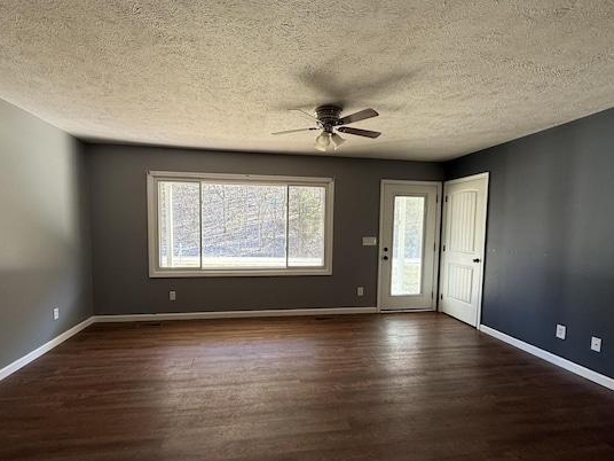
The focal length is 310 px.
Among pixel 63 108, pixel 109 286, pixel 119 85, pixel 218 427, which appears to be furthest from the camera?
pixel 109 286

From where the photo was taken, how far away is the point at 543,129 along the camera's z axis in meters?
3.44

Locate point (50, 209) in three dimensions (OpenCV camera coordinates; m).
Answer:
(-2.77, -0.22, 3.24)

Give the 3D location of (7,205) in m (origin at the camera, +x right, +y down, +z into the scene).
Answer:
(-2.64, -0.21, 2.64)

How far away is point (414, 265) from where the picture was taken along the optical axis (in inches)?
199

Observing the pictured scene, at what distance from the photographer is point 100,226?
409 cm

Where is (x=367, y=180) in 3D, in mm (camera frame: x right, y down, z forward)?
(927, -755, 4870)

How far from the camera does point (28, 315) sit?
2.85 metres

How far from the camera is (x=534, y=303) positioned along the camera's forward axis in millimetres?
3453

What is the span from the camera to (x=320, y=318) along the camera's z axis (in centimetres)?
452

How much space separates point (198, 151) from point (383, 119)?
101 inches

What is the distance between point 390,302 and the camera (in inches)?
195

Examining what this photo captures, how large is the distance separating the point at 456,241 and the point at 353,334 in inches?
86.7

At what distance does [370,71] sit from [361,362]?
8.39 feet

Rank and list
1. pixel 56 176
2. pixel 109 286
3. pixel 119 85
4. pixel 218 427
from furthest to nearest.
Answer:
pixel 109 286 > pixel 56 176 > pixel 119 85 > pixel 218 427

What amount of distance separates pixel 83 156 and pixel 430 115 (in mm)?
4193

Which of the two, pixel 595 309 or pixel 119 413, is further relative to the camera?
pixel 595 309

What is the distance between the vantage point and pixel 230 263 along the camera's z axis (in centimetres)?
446

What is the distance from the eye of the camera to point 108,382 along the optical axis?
2.51 metres

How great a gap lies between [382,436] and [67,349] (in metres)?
3.31

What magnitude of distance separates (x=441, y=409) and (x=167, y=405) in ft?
6.75

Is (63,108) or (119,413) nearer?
(119,413)

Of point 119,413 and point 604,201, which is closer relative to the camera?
point 119,413
